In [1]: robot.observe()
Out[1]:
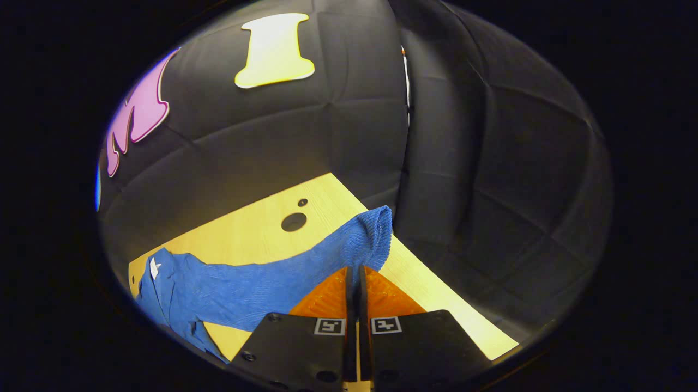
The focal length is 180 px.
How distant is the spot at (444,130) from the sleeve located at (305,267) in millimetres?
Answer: 541 millimetres or so.
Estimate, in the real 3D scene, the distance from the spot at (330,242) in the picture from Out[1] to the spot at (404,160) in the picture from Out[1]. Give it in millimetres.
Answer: They're about 455 millimetres apart.
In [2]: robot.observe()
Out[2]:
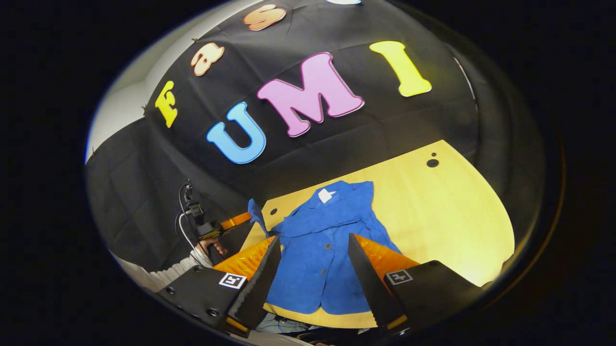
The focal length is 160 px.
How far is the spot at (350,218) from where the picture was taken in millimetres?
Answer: About 514 millimetres from the camera.
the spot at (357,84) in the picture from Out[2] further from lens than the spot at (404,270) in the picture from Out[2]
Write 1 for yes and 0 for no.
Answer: 1
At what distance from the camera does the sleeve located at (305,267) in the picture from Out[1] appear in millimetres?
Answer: The depth is 226 millimetres.
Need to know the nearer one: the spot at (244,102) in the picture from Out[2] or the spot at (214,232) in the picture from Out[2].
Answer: The spot at (214,232) in the picture from Out[2] sits closer.
